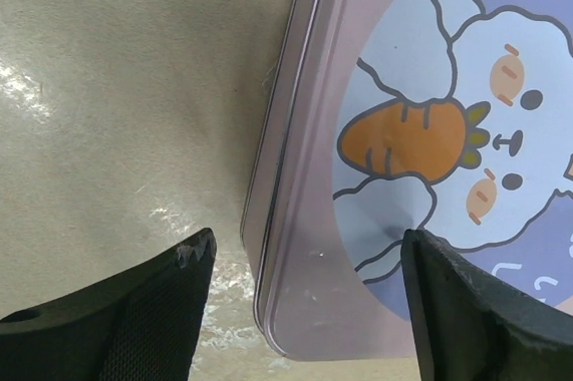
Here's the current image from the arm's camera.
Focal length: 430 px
Please report the distance between the fingertips and the metal tin at pixel (x=513, y=130). Answer in a sentence. The separation between the fingertips and the metal tin at pixel (x=513, y=130) measures 8.1 centimetres.
